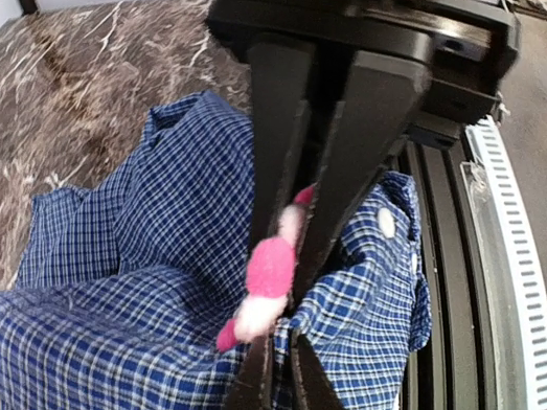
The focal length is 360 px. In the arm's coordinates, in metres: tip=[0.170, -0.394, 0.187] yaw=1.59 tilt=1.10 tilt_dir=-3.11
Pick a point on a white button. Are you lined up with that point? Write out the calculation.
White button: pixel (386, 219)
Going straight down, the gripper lands at: (273, 352)
Gap right in the image ≈ 0.045 m
Gap up in the image ≈ 0.052 m
Image right, in the arm's axes = (cos(yaw), sin(yaw)) = (cos(1.59), sin(1.59)) = (-0.019, 1.000)
Image up, in the arm's axes = (-sin(yaw), cos(yaw)) = (-1.000, -0.019)
Move = gap right * image right + gap up * image up = 0.045 * (-0.019, 1.000) + 0.052 * (-1.000, -0.019) = (-0.053, 0.044) m
New position = tip + move = (0.170, -0.394) + (-0.053, 0.044) = (0.117, -0.350) m
Length of the move = sqrt((-0.053)^2 + 0.044^2) = 0.069 m
Lined up (within 0.02 m)? 0.069 >= 0.02, so no
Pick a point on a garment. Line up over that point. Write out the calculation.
Garment: pixel (130, 285)
Going straight down, the gripper lands at: (273, 352)
Gap right in the image ≈ -0.064 m
Gap up in the image ≈ 0.034 m
Image right, in the arm's axes = (cos(yaw), sin(yaw)) = (cos(1.59), sin(1.59)) = (-0.019, 1.000)
Image up, in the arm's axes = (-sin(yaw), cos(yaw)) = (-1.000, -0.019)
Move = gap right * image right + gap up * image up = -0.064 * (-0.019, 1.000) + 0.034 * (-1.000, -0.019) = (-0.033, -0.065) m
New position = tip + move = (0.170, -0.394) + (-0.033, -0.065) = (0.137, -0.459) m
Length of the move = sqrt((-0.033)^2 + (-0.065)^2) = 0.073 m
Already lined up (within 0.02 m)? 0.073 >= 0.02, so no
